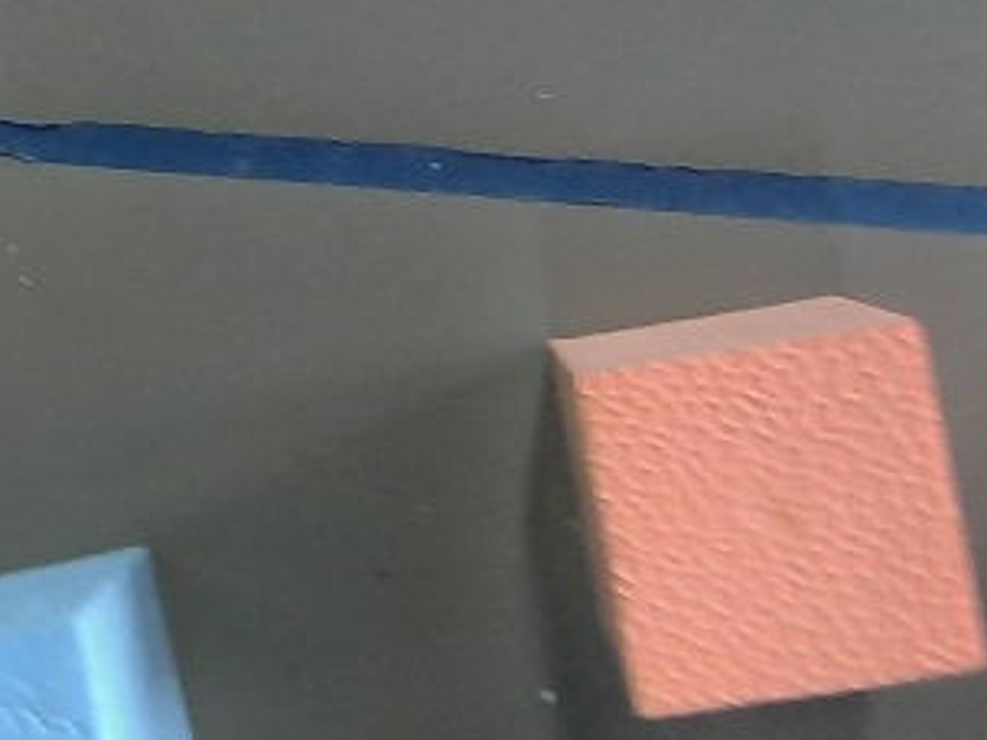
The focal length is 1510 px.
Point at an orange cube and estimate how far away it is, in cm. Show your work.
Location: (780, 559)
Endpoints: (591, 539), (952, 470)
Size in the image = √((952 - 591)² + (539 - 470)²) = 368 px
Real size ≈ 6.2 cm
Distance = focal length · real size / size in the image = 1510 · 6.2 / 368 = 25.4 cm
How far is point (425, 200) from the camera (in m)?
0.325
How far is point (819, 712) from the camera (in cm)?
31.6
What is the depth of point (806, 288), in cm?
31.7
